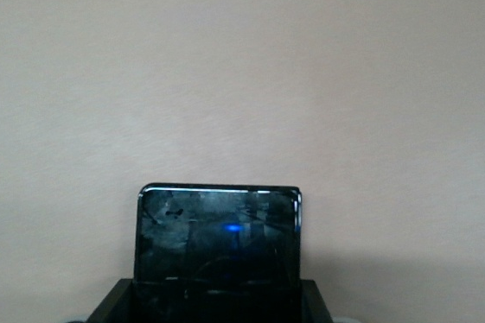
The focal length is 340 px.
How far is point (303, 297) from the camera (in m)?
0.136
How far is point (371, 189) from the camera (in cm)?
16.2
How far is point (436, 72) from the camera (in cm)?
17.0
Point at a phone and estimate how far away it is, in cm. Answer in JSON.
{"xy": [217, 281], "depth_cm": 14.1}
